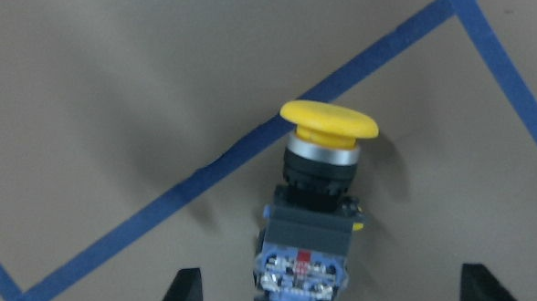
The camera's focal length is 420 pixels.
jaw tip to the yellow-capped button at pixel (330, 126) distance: 5.7 cm
